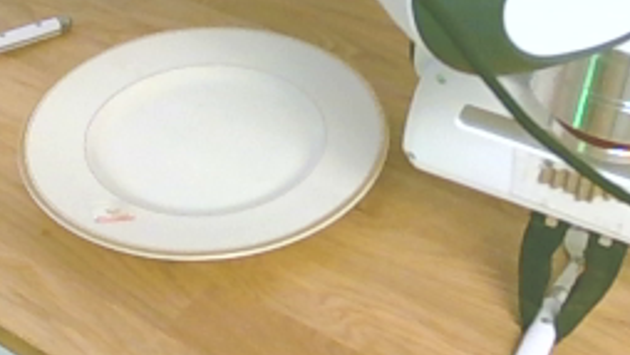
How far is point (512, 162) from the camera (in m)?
0.487
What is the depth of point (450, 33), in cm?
33.2
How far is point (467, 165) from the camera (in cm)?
50.2
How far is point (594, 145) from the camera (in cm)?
44.1
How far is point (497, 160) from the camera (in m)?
0.491
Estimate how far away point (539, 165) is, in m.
0.479
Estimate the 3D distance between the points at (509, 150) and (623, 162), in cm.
5.4
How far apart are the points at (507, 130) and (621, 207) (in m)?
0.064
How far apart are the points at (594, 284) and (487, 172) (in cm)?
8.5
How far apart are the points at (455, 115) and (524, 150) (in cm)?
3.8
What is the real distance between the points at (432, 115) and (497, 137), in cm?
3.4
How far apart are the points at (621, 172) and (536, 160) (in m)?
0.040
